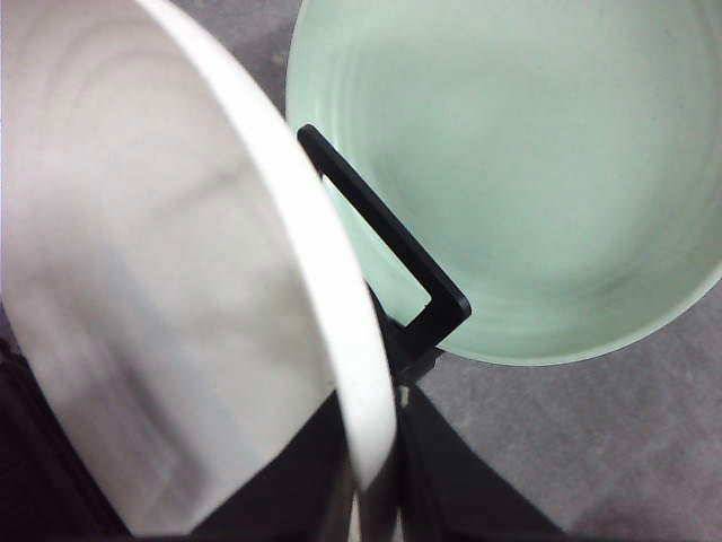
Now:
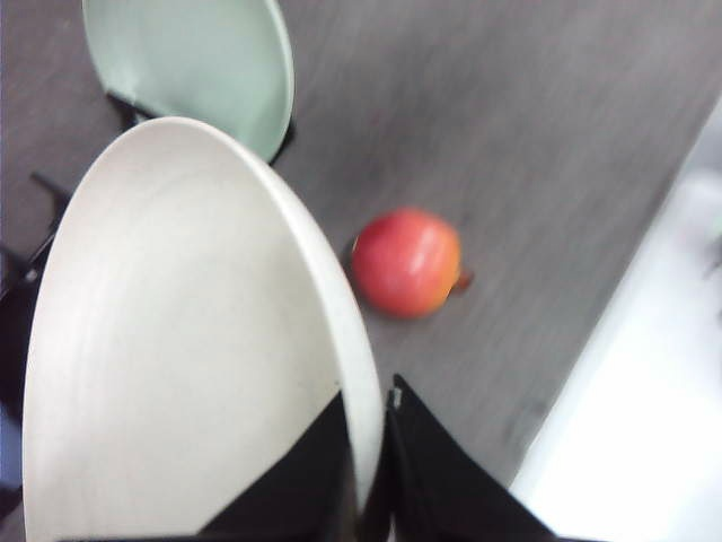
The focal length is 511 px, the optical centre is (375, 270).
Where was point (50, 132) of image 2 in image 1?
hidden
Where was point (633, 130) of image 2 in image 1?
out of view
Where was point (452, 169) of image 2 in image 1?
out of view
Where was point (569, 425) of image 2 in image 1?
out of view
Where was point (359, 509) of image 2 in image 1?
on the gripper
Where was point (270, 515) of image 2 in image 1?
on the gripper
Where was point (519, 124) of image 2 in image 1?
out of view
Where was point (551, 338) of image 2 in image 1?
out of view
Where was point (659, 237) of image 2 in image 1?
out of view
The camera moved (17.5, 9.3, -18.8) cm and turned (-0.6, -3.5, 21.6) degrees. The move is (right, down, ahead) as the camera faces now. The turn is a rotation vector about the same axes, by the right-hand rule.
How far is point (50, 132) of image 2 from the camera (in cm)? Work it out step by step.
Same point in image 1: hidden, so can't triangulate
Depth by eye ≈ 49.6 cm
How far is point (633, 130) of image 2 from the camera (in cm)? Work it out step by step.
Same point in image 1: out of view, so can't triangulate
Depth by eye ≈ 45.8 cm
